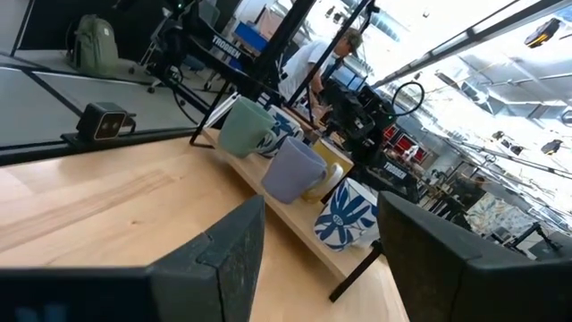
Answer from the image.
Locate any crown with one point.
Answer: I don't see the crown anywhere in the frame.
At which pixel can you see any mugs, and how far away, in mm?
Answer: <295, 168>, 497 mm
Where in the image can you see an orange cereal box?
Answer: I'd need a view that shows the orange cereal box, and this one doesn't.
